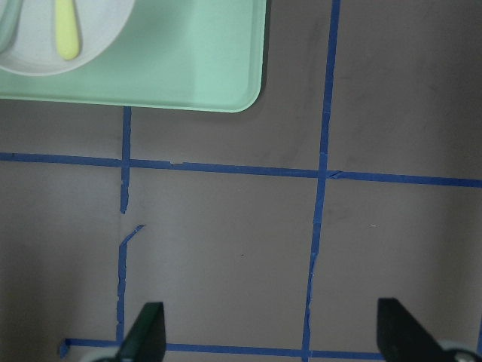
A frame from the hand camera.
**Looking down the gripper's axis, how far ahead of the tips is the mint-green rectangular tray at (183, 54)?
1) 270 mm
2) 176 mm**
1) 270 mm

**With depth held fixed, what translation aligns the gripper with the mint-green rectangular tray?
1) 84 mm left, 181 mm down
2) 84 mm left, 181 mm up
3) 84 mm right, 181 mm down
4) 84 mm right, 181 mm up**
2) 84 mm left, 181 mm up

